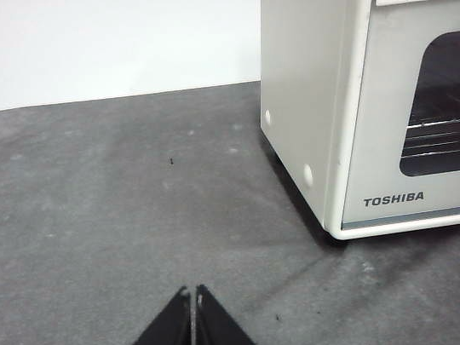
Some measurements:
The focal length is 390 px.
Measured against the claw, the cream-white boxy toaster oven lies right.
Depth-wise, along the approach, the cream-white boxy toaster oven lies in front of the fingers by 11.0 cm.
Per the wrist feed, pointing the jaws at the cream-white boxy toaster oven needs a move up.
